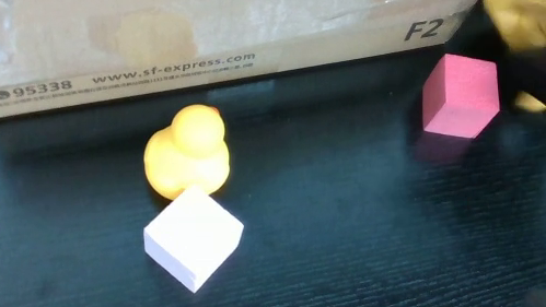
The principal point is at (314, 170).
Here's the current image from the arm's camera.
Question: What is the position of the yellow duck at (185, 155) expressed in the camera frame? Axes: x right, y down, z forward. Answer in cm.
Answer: (-7.1, -0.9, 36.6)

